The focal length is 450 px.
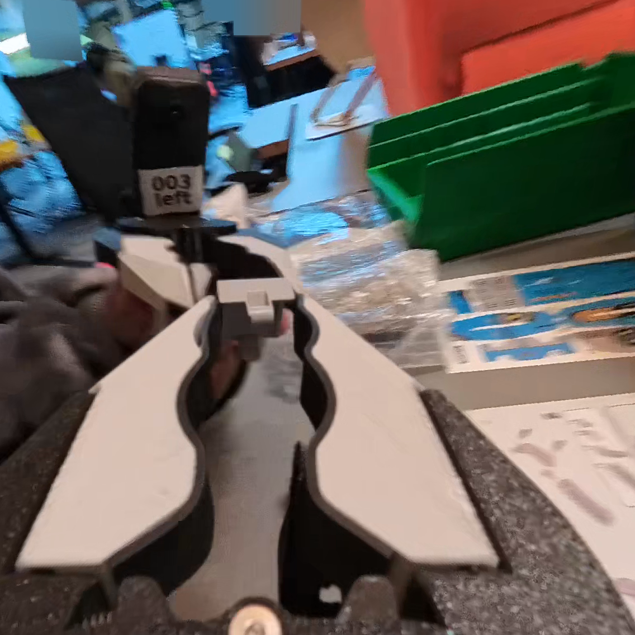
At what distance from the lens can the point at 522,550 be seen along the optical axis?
2.62 inches

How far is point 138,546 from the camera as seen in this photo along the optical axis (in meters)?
0.06

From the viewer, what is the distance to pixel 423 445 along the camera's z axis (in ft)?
0.27

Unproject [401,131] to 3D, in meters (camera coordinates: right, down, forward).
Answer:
(0.096, -0.227, 0.589)

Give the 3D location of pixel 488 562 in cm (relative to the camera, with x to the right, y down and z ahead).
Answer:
(2.3, 3.4, 6.4)

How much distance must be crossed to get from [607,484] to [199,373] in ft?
0.75

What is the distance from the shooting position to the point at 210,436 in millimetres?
321

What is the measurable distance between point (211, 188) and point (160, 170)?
0.66 metres

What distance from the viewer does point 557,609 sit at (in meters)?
0.06

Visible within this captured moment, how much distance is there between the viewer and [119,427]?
0.261 feet

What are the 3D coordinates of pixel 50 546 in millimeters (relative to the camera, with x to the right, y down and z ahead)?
(-39, 33, 58)

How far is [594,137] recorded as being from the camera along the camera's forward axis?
41.6 cm

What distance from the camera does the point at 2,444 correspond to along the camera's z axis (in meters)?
0.28

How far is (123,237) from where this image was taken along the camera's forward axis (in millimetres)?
226

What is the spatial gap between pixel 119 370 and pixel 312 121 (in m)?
1.18
